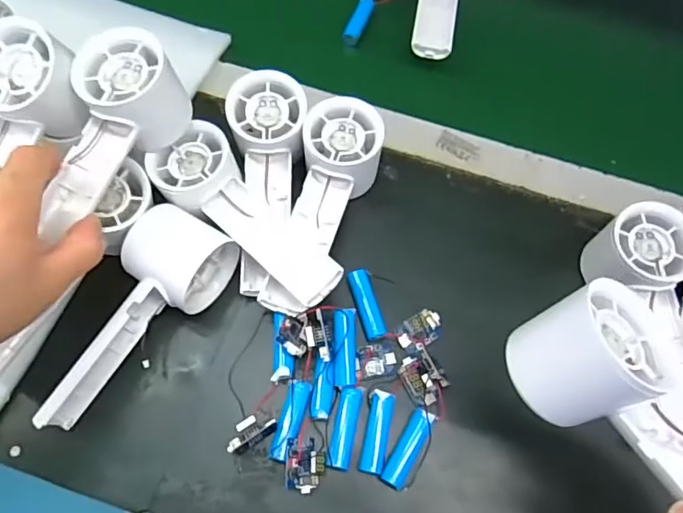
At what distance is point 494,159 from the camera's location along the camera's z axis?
1.425ft

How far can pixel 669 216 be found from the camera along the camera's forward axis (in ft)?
1.166

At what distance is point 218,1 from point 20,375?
112.0cm

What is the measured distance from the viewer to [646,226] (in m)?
0.358

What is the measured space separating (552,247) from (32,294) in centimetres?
35.2

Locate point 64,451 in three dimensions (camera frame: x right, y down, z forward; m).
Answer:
(-0.176, 0.124, 0.335)

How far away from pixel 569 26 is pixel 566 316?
3.074 ft

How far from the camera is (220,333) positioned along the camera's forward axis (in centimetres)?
36.8

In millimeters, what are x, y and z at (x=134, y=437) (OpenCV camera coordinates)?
(-134, 117, 341)

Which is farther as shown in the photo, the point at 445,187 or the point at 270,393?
the point at 445,187

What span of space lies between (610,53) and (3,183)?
98.7 centimetres

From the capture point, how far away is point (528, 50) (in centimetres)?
106.3

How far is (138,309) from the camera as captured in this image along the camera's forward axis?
0.357 m

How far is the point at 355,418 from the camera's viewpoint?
344mm

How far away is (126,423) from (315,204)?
0.194m

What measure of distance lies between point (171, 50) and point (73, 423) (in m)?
0.306

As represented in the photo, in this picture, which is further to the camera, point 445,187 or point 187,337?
point 445,187

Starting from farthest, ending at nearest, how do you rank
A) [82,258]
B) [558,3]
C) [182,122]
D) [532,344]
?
[558,3]
[182,122]
[82,258]
[532,344]

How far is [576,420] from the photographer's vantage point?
0.252 m

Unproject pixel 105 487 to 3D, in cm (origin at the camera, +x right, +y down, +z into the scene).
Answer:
(-14.6, 14.3, 32.6)

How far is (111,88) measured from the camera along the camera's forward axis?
12.83 inches

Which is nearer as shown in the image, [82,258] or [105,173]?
[82,258]

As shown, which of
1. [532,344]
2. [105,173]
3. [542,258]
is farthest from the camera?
[542,258]
